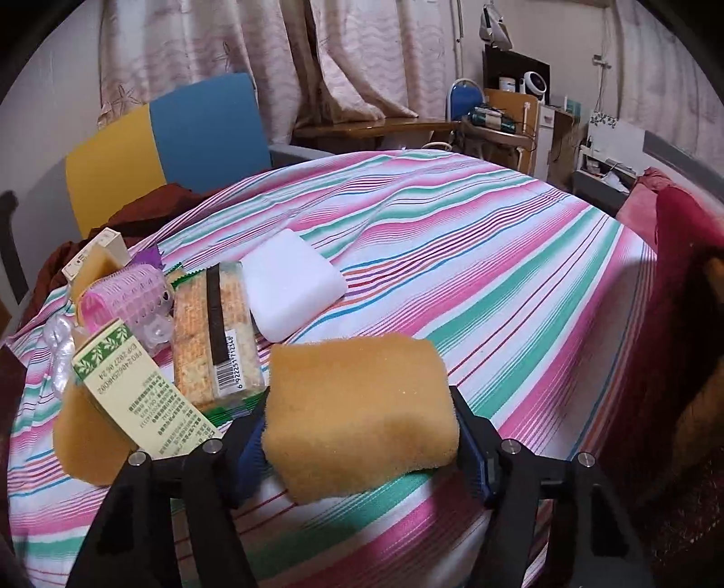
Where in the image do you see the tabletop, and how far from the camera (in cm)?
(475,271), 19.4 cm

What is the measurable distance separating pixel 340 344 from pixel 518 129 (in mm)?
1694

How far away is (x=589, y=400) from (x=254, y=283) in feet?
0.69

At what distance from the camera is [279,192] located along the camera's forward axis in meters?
0.37

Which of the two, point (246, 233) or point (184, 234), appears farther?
point (184, 234)

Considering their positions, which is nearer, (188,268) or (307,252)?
(307,252)

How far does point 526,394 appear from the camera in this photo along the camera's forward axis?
11.7cm

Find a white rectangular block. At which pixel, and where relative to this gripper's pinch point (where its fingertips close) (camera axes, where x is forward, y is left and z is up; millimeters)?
(289, 282), offset (32, 43, 57)

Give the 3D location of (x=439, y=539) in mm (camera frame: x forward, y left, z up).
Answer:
(75, -29, -82)

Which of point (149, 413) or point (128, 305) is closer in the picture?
point (149, 413)

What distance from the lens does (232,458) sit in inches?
2.64

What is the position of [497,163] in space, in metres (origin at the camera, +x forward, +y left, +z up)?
(1.452, -0.889, 1.002)

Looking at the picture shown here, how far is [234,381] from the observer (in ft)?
0.39

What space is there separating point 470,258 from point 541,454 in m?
0.16

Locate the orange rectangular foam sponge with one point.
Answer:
(358,410)

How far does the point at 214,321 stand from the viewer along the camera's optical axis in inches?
5.47

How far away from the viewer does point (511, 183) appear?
35.5cm

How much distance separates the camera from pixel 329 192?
1.092 feet

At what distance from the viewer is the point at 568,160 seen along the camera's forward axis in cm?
157.3

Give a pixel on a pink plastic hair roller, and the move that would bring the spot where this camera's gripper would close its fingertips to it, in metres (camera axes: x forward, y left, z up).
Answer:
(122, 293), offset (0.000, 0.154, 0.051)
